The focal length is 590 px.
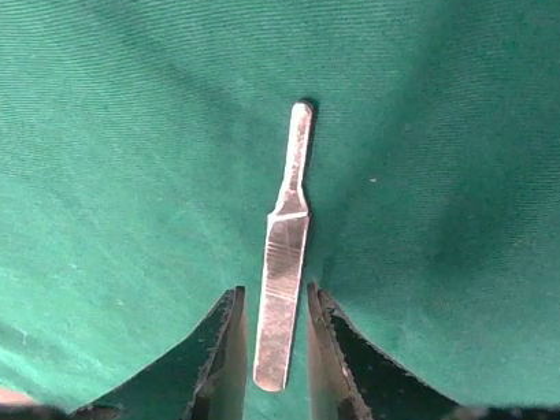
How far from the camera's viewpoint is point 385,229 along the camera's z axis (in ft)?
0.418

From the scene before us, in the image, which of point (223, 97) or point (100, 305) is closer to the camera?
point (223, 97)

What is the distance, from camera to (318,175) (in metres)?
0.122

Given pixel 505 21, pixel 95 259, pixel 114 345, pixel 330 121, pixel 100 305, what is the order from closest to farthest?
pixel 505 21 < pixel 330 121 < pixel 95 259 < pixel 100 305 < pixel 114 345

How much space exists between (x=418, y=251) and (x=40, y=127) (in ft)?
0.300

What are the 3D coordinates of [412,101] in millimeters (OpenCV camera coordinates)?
(23, -19, 102)

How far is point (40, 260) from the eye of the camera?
0.618 feet

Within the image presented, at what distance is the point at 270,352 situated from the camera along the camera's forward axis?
18.0cm

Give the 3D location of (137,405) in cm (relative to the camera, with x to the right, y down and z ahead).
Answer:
(-1.9, 2.6, 7.6)

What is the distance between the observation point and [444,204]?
0.117m

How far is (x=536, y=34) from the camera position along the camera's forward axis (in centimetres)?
8.8

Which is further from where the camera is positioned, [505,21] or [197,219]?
[197,219]

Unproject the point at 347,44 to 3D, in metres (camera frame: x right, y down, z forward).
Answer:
(0.011, -0.027, 0.099)

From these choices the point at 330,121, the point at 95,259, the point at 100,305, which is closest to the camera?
the point at 330,121

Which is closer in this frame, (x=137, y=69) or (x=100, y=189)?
(x=137, y=69)

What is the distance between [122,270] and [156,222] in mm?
31

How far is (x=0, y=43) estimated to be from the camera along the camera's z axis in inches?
4.84

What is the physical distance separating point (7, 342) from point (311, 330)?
0.168 m

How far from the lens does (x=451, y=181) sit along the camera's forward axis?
0.112 meters

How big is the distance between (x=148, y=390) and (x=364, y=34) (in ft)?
0.210

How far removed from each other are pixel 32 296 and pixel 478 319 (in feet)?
0.501

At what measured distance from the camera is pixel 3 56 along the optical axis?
0.126 meters

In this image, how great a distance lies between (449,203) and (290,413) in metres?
0.128
